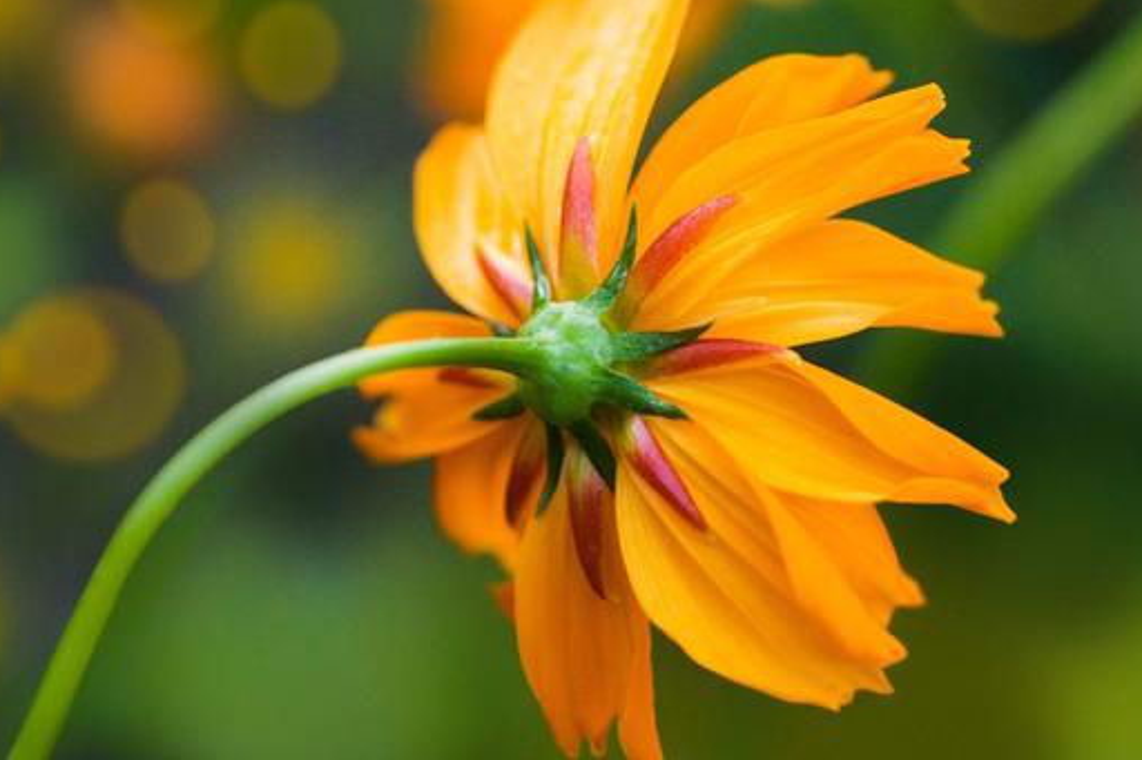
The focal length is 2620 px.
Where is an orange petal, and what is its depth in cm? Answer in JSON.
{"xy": [835, 437], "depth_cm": 14.3}
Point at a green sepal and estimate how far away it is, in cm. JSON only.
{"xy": [616, 270], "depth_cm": 15.2}
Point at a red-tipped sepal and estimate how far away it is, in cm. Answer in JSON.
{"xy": [578, 226], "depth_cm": 15.3}
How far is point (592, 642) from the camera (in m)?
0.153
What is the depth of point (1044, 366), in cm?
21.9
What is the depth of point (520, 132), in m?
0.159
